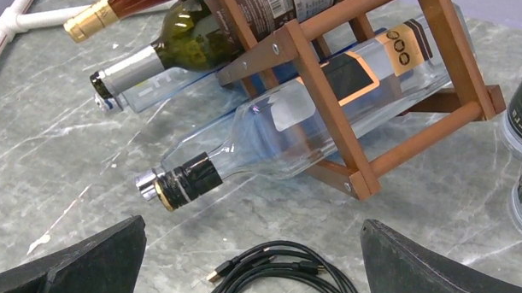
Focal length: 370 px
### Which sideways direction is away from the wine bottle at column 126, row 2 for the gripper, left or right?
right

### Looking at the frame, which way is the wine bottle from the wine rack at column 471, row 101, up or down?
up

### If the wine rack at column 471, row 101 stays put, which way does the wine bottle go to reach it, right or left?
right

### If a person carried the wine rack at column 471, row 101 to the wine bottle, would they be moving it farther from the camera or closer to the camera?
farther

